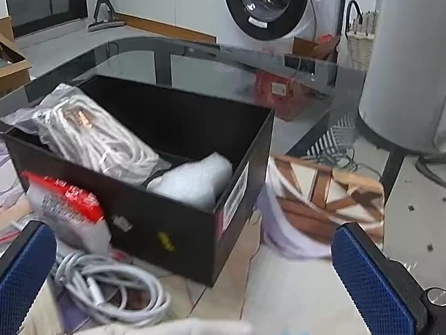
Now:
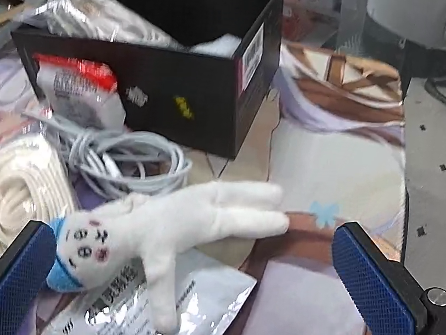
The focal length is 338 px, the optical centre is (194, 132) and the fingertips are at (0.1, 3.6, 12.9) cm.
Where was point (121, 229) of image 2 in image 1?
out of view
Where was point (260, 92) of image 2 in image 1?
[242, 219]
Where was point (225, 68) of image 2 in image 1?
[206, 219]
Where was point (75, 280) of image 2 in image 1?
out of view
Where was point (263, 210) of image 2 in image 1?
out of view
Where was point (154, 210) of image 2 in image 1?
out of view
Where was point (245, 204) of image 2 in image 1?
out of view
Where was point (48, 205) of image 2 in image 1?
[36, 327]
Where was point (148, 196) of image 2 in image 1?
[128, 328]
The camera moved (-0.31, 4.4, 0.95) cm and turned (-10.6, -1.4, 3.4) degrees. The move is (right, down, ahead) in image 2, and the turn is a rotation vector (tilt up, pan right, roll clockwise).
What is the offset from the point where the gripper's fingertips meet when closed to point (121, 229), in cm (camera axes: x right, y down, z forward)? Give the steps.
Same point in image 1: out of view, so can't triangulate
Depth by eye ≈ 14.7 cm
Right of the camera ≈ -3.3 cm
Down from the camera ≈ 4.4 cm
From the fingertips = (right, down, depth) - fingertips = (-3.3, 4.4, 14.7) - (0.1, 3.6, 12.9) = (-3.4, 0.8, 1.8) cm
Between the fingers? no
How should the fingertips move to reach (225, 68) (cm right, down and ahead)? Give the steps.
Same point in image 1: (206, 219)
Lens distortion: small
Without the rotation = (206, 219) rotated by (10.6, 1.4, -3.4) degrees = (217, 154)
Disparity in y = 154 - 68 = 86 px
Pixels from centre = 154 - 132 = 22 px
Depth = (focal length * move down - pixels from centre * move ahead) / disparity = (338 * 4.4 - 22 * 0.95) / 86 = (1487.2 - 20.9) / 86 = 1466.3 / 86 = 17.1 cm
Right of the camera = (x - centre x) * depth / focal length = (225 - 194) * 17.1 / 338 = 1.6 cm
Down from the camera = (y - centre y) * depth / focal length = (68 - 132) * 17.1 / 338 = -3.2 cm
From the fingertips = (right, down, depth) - fingertips = (1.6, -3.2, 17.1) - (0.1, 3.6, 12.9) = (1.5, -6.8, 4.2) cm
Between the fingers? no
